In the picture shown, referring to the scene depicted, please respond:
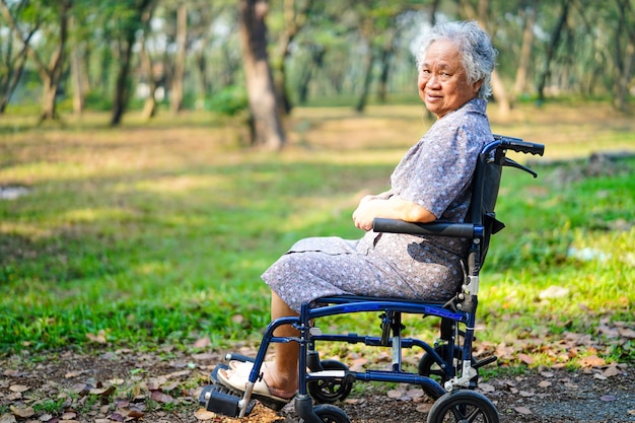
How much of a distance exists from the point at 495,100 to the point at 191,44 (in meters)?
17.3

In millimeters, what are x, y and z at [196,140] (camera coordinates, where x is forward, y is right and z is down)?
(19672, -3515, -2059)

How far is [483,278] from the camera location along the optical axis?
600 cm

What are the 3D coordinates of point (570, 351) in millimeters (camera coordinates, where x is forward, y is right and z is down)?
(4332, 1616, 894)

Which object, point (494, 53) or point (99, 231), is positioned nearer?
point (494, 53)

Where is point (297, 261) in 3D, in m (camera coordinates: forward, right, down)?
(3.10, -0.09, 0.23)

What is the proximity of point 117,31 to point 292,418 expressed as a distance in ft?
68.5

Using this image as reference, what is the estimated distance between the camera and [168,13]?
3319cm

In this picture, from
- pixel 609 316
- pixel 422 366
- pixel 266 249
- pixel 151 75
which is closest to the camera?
pixel 422 366

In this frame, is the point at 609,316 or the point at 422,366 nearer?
the point at 422,366

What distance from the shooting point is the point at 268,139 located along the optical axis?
56.5ft

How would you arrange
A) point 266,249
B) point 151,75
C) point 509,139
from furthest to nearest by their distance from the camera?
point 151,75, point 266,249, point 509,139

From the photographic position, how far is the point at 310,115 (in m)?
28.8

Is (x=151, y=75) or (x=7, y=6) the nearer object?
(x=7, y=6)

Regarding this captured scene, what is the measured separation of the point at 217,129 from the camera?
876 inches

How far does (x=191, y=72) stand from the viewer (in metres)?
70.1

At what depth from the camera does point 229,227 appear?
998 centimetres

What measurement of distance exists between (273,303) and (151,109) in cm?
2451

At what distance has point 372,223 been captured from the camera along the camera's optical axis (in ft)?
9.53

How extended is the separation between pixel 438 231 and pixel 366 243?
49 cm

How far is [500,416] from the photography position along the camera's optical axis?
11.5 ft

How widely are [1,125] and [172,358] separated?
1641 centimetres

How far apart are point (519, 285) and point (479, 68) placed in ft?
9.90
